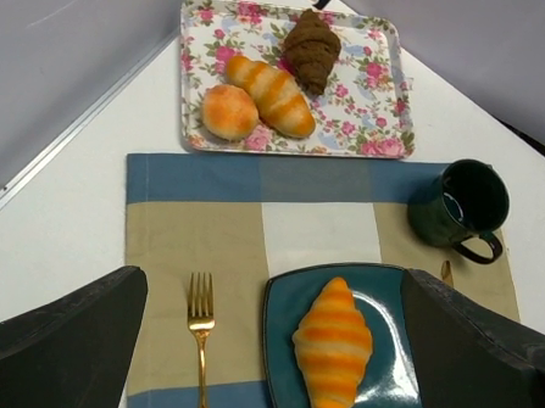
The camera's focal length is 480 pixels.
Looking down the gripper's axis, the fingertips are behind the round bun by 35.4 centimetres.
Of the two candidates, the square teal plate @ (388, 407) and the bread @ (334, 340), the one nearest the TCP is the bread.
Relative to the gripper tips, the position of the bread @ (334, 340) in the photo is lower.
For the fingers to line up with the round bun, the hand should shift 6.2 centimetres left.
